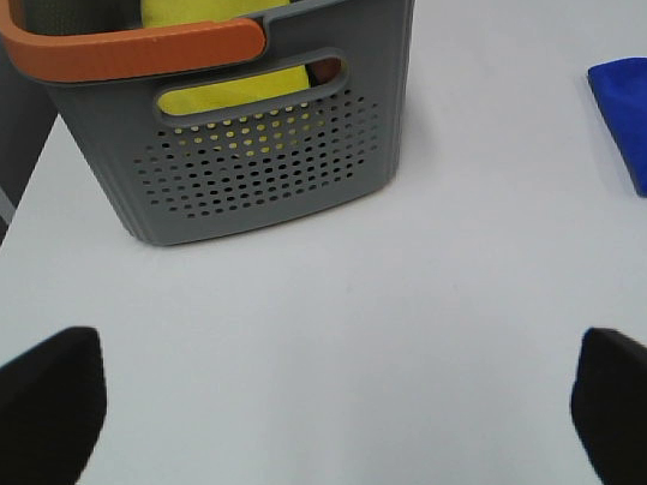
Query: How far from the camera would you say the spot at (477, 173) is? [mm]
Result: 452 mm
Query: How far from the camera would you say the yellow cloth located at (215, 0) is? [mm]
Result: 530 mm
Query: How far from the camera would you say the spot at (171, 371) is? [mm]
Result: 379 mm
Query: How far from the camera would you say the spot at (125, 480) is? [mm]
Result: 343 mm
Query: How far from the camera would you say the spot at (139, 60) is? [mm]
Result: 296 mm
